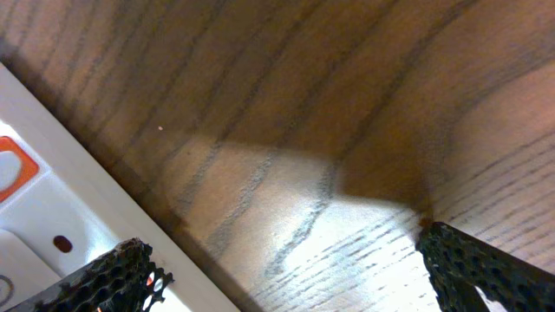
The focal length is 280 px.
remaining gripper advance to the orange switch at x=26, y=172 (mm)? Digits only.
8
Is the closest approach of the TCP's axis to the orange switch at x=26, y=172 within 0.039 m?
No.
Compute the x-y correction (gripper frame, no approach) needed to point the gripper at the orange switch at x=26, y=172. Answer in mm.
81 to the left / 28 up
